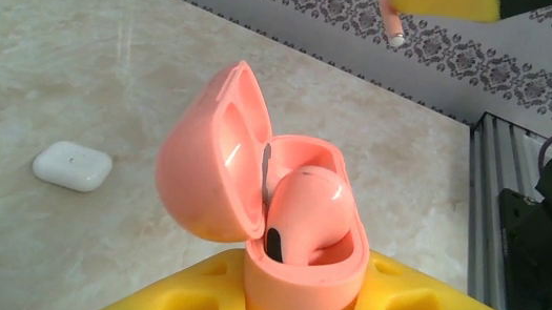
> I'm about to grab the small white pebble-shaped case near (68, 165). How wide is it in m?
0.039 metres
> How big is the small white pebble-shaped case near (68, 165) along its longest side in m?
0.060 metres
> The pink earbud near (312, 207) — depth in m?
0.071 metres
